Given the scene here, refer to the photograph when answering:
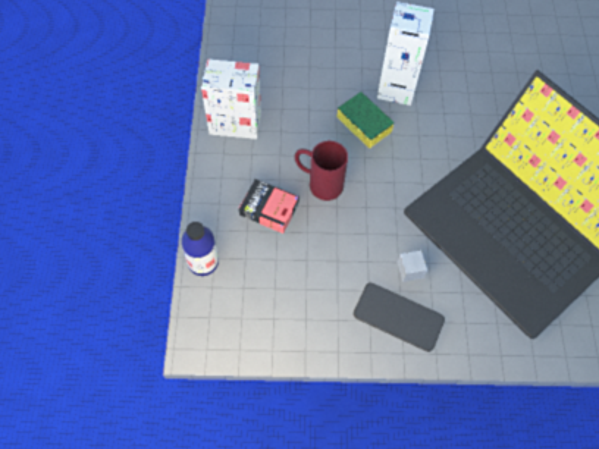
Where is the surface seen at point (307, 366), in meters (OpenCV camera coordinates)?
(0.014, 0.241, 1.219)

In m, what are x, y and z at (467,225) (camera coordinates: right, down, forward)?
(0.318, 0.001, 1.328)

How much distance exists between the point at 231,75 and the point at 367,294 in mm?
473

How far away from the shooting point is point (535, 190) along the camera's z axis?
1351 mm

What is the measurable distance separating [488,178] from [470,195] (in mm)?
56

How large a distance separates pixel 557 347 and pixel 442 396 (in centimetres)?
66.6

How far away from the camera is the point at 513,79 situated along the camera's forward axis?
1.497 meters

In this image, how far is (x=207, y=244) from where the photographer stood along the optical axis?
3.934 feet

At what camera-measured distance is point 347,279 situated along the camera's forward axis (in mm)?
1289

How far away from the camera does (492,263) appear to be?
4.247ft

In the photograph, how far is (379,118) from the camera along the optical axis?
1.404 meters

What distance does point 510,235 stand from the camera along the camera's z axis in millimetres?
1319

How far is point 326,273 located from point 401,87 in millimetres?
420

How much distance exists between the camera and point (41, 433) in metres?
1.804

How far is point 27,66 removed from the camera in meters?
2.308

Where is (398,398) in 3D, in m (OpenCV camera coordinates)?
(0.258, 0.450, 1.856)
